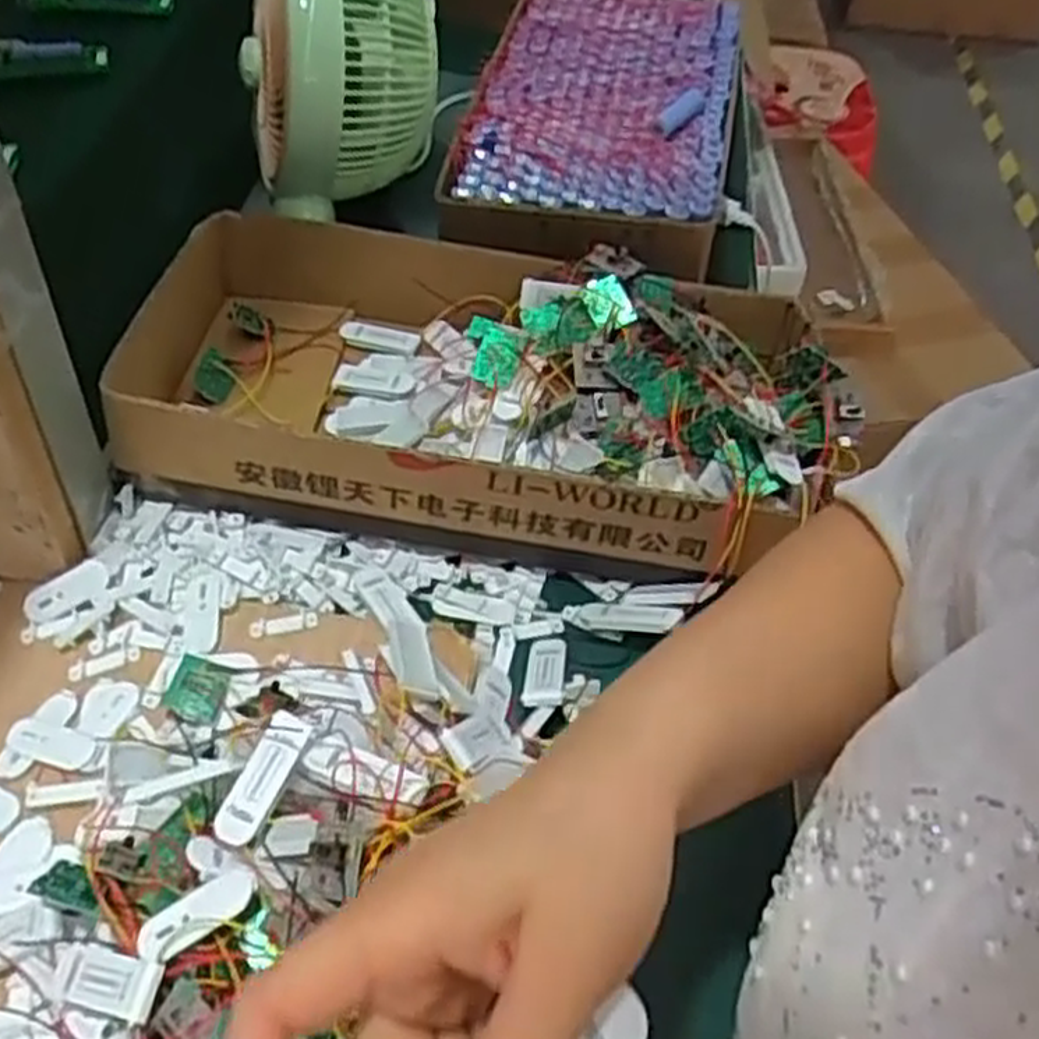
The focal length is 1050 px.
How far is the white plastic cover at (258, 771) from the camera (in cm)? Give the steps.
Edge pixels: (299, 717), (225, 845)
Actual size: about 6.6 cm
Size in the image = sqrt((299 - 225)^2 + (845 - 717)^2) = 148 px
Distance = focal length * actual size / size in the image = 1050 * 6.6 / 148 = 46.8 cm
